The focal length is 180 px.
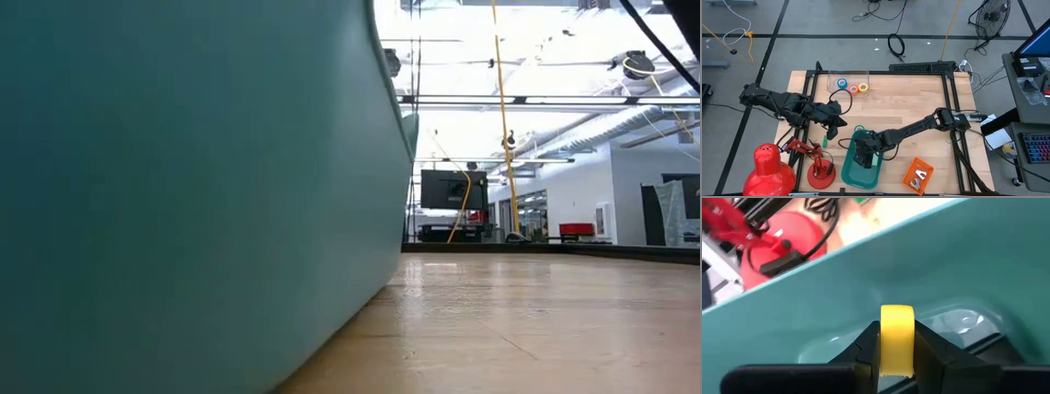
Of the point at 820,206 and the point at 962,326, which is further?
the point at 820,206

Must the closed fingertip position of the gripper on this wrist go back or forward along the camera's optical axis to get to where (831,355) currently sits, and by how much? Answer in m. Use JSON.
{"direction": "forward", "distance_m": 0.081}

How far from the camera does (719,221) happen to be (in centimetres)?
17.7

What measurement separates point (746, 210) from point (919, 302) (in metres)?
0.362

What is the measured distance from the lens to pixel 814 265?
0.099 metres

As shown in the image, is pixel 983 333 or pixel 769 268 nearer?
pixel 983 333

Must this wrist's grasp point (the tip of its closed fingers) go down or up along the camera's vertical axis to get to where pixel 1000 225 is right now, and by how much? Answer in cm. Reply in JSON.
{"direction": "up", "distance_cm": 5.6}

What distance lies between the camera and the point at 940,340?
0.075m

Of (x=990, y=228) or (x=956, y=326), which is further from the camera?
(x=956, y=326)

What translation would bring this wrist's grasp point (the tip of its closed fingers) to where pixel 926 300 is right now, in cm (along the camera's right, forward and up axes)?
(3.1, 3.9, 1.6)

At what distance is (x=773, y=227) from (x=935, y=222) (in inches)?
9.80

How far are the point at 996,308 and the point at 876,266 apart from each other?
11.1 cm

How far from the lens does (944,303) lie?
0.158 m

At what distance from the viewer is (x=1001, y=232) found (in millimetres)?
94

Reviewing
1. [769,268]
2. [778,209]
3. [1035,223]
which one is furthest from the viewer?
[778,209]

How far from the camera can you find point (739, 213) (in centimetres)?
18.4

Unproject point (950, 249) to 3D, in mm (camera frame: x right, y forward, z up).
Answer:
(42, 100, 28)

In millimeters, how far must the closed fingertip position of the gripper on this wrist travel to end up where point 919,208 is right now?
170

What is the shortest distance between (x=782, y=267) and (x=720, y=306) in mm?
110

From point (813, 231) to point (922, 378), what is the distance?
0.227 m

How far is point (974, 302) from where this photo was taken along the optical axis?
153mm

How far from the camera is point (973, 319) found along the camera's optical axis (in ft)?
0.502

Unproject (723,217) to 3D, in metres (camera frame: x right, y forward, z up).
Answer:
(-0.154, 0.175, 0.080)

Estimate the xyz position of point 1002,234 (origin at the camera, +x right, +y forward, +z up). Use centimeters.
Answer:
(6.8, 9.5, 3.4)

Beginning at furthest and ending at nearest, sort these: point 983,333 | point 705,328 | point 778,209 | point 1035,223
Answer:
point 778,209 > point 983,333 > point 705,328 > point 1035,223

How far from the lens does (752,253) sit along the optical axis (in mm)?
231

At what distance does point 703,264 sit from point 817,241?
0.284 m
